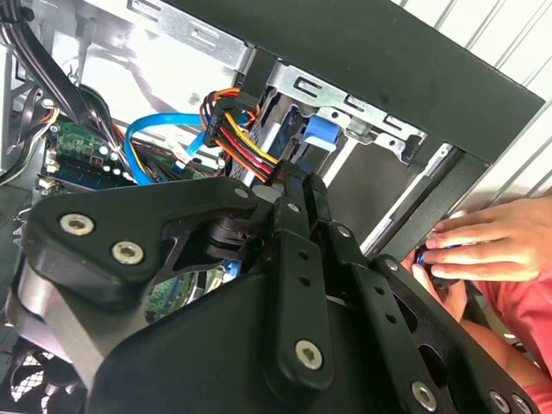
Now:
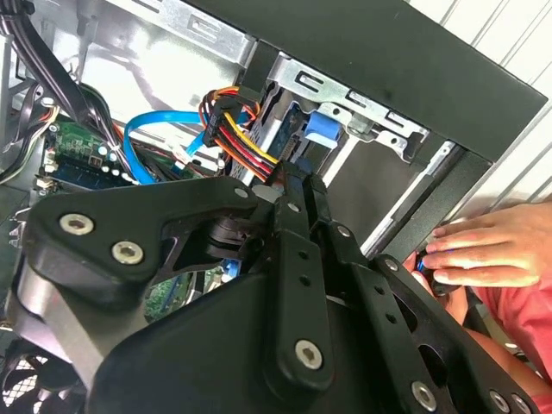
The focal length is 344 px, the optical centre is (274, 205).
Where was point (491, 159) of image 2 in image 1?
[488, 161]
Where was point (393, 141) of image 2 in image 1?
[392, 143]
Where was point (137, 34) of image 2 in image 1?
[135, 34]
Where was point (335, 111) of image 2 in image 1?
[334, 115]
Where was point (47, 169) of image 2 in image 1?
[48, 169]
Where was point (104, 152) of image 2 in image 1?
[105, 151]
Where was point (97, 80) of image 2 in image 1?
[96, 81]
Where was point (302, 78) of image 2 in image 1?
[300, 84]
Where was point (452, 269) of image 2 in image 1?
[451, 265]
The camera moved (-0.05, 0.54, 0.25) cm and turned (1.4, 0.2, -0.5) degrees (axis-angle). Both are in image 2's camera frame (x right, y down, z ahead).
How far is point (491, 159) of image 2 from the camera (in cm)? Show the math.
Match in image 1: (488, 161)
Lens distortion: small
Corrected for the turn = (488, 161) rotated by (-1.4, -0.2, 0.5) degrees = (486, 171)
Shift in y = 171 - 159 = 12 px
Pixels from centre = 171 - 205 = -34 px
Depth = (focal length * move down - pixels from centre * move ahead) / shift = (344 * 0.54 - (-34) * 0.25) / 12 = (185.76 - (-8.5)) / 12 = 194.26 / 12 = 16.2 cm
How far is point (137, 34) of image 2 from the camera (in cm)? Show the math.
Match in image 1: (135, 34)
Lens distortion: small
Corrected for the turn = (135, 34) rotated by (-1.4, -0.2, 0.5) degrees = (137, 43)
Shift in y = 43 - 34 = 9 px, too small to triangulate
Depth: about 27.8 cm
